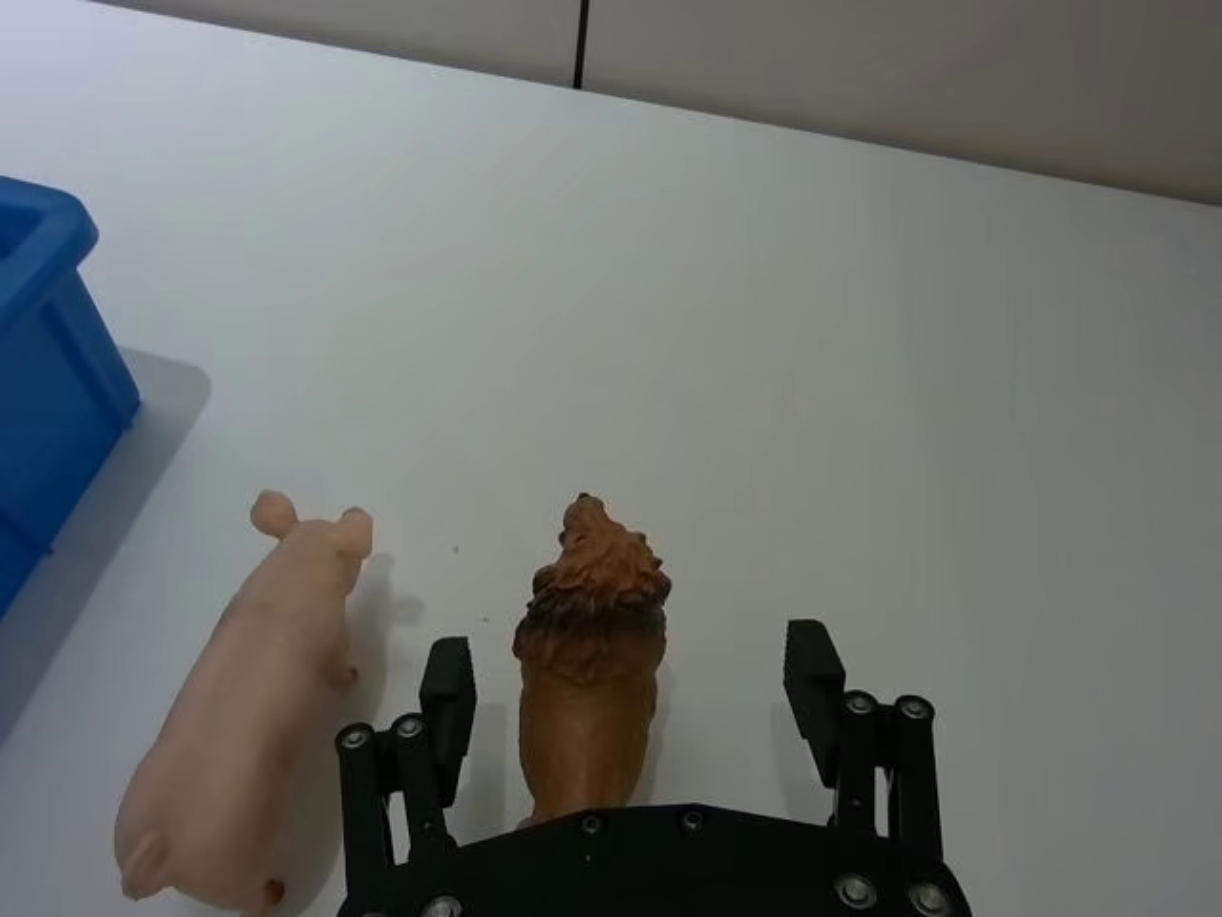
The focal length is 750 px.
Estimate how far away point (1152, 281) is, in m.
0.365
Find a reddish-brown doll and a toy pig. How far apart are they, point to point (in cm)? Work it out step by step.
Reddish-brown doll: pixel (592, 669), depth: about 16.0 cm
Toy pig: pixel (249, 717), depth: about 14.9 cm
Offset in the image plane: about 6.9 cm
Depth offset = 16.0 - 14.9 = 1.1 cm
Straight-line distance = sqrt(offset in the image plane^2 + depth offset^2) = sqrt(6.9^2 + 1.1^2) = 7.0 cm
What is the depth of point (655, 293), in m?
0.316
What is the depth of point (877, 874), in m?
0.101
